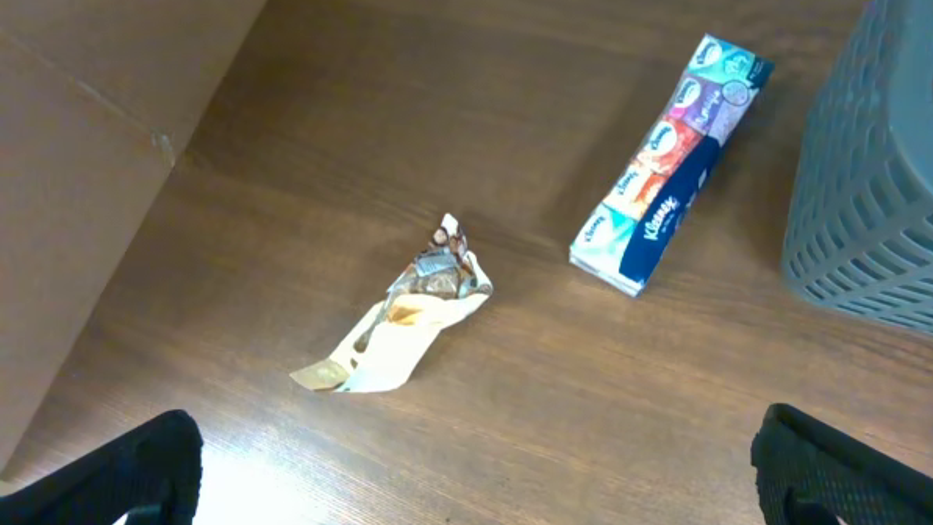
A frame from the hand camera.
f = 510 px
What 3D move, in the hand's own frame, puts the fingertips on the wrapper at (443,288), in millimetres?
left: 52 millimetres, down: 149 millimetres and forward: 322 millimetres

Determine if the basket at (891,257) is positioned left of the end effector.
nope

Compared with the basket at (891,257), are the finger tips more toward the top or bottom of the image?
bottom

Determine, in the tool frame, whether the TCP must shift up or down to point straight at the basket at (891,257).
down

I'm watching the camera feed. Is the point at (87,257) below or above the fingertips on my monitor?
above

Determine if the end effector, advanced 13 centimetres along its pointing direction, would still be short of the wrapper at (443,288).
yep

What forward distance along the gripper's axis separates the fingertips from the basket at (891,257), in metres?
0.192 metres

